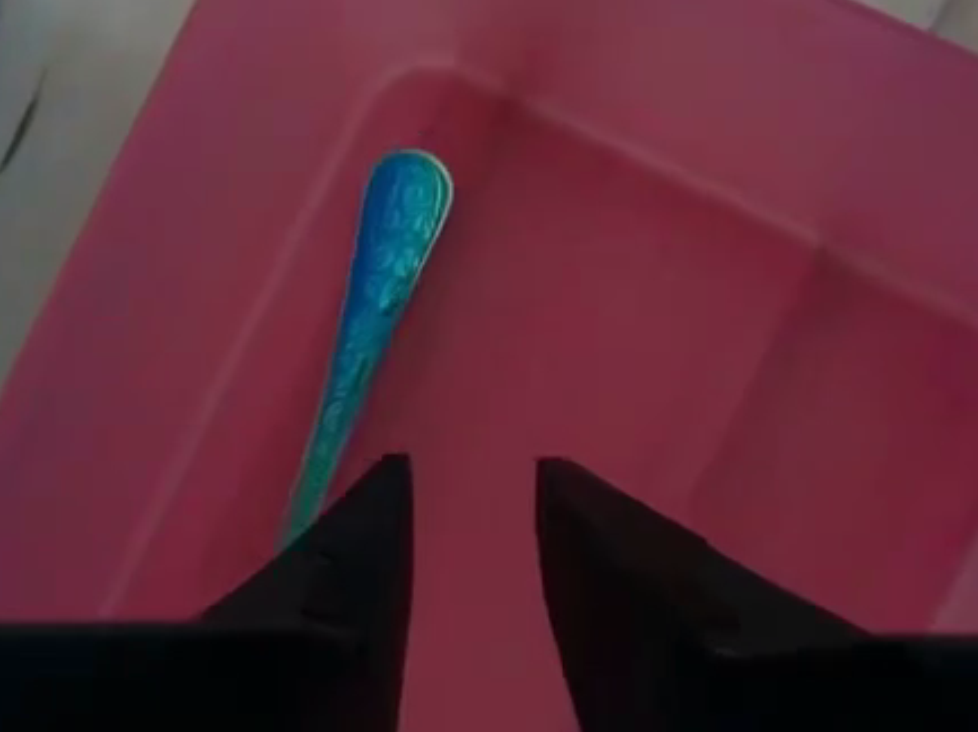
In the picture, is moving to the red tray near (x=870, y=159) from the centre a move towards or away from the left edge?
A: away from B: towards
A
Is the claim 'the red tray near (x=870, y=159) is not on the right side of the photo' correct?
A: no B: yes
A
